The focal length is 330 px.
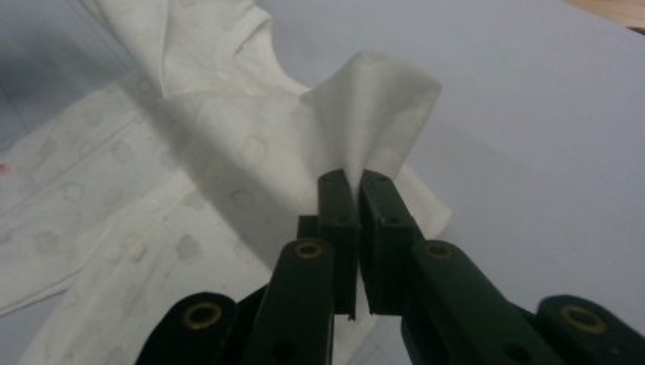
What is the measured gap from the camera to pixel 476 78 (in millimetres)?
240

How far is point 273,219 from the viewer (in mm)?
207

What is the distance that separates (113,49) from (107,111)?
3.10 inches

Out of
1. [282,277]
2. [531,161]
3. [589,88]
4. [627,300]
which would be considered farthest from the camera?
[589,88]

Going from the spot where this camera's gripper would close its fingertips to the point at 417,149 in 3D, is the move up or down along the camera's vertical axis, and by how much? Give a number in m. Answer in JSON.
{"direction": "up", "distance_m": 0.028}

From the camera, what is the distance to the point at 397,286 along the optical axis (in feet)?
0.25

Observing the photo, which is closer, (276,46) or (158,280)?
(158,280)

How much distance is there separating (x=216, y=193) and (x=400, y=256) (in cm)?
16.6

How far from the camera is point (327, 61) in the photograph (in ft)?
0.84

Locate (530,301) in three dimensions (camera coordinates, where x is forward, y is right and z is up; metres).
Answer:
(0.174, 0.110, -0.064)

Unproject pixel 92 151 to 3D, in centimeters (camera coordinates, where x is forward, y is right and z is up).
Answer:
(24.7, -17.3, 2.3)

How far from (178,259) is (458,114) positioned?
206 mm

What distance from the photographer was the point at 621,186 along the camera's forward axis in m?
0.20

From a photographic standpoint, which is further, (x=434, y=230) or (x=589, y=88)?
(x=589, y=88)

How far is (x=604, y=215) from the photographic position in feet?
0.62

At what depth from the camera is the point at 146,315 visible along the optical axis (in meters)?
0.19

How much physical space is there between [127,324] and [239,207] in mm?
90

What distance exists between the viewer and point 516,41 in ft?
0.83

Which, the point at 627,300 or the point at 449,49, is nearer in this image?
the point at 627,300

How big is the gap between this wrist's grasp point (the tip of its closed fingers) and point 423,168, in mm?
116

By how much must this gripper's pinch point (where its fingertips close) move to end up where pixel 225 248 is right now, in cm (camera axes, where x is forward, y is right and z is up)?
(8.9, -6.7, -3.4)

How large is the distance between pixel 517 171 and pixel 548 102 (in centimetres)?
6.2

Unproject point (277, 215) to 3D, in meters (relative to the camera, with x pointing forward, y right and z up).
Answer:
(0.208, -0.028, -0.021)

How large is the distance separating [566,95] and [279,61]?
212mm

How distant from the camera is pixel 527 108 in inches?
8.90

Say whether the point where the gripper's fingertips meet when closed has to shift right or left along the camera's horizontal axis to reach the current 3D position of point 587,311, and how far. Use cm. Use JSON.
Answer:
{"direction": "right", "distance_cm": 3.8}

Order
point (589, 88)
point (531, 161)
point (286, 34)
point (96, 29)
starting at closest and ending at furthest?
point (531, 161), point (589, 88), point (286, 34), point (96, 29)
